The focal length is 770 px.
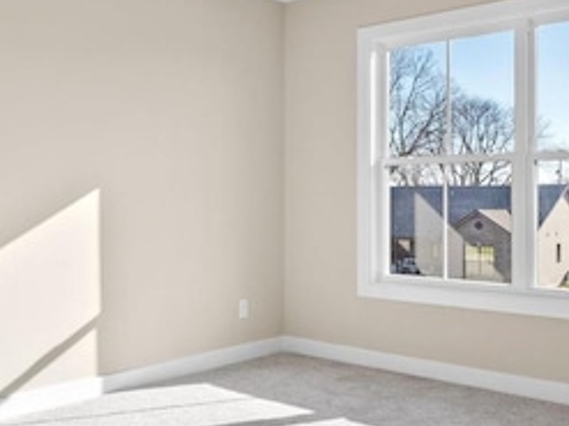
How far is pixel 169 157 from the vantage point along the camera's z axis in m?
4.79

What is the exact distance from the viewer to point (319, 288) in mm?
5543

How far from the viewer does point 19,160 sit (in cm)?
387

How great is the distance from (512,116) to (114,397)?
2.86 metres

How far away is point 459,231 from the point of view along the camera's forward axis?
5123 mm

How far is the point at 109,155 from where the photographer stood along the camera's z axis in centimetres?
438

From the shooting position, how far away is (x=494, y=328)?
481cm

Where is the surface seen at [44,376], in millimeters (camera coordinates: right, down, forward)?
(-1293, 883, 4020)

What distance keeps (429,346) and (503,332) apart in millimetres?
475

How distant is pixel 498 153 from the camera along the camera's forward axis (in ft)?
16.1

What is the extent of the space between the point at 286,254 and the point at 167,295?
47.1 inches

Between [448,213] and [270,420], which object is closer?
[270,420]

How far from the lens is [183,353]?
16.1ft

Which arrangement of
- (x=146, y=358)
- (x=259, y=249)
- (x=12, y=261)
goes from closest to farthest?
(x=12, y=261) < (x=146, y=358) < (x=259, y=249)

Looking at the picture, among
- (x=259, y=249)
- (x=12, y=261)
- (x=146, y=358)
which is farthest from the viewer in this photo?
(x=259, y=249)

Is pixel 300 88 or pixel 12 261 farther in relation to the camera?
pixel 300 88

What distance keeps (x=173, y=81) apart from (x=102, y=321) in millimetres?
1568

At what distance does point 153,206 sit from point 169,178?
221 millimetres

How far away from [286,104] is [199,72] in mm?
899

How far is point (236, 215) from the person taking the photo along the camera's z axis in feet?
17.4

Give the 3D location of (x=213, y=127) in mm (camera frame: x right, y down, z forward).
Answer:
(-489, -568, 5120)

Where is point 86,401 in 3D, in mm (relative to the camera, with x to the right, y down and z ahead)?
(-1100, 1046, 4163)

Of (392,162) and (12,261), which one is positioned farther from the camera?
(392,162)
